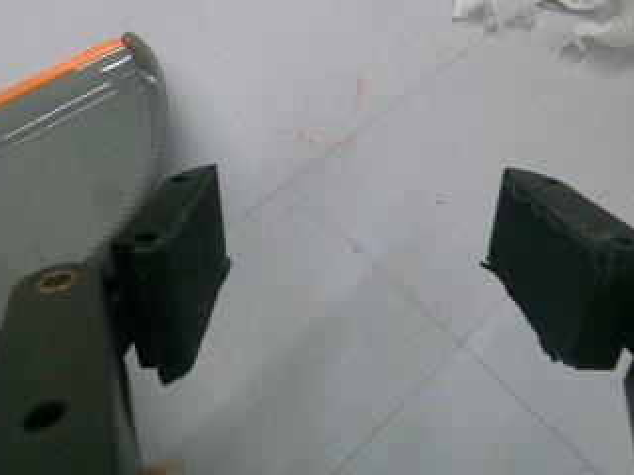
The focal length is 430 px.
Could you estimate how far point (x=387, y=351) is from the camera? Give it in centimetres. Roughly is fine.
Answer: 14 cm
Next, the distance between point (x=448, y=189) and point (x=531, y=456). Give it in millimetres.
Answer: 96 mm
